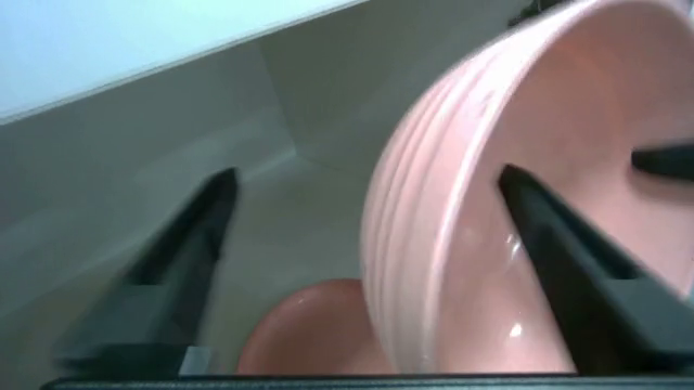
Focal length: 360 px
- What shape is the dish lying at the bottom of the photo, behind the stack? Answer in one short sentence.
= It looks round, with a curved edge.
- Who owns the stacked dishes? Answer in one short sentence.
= I can't tell from the photo who owns them.
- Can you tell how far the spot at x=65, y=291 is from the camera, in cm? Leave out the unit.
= 43.3
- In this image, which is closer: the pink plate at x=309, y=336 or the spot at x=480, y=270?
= spot at x=480, y=270
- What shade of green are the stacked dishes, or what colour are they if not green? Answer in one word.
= Pink
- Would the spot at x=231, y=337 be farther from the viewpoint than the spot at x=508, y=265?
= yes
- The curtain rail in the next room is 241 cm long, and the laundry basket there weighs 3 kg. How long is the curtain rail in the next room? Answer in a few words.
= 241 cm long
